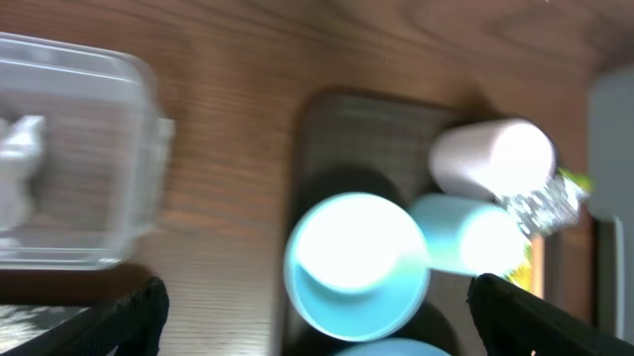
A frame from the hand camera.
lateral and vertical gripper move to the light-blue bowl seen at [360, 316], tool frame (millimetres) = right by 37, then down by 164
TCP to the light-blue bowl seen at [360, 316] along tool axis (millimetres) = 131
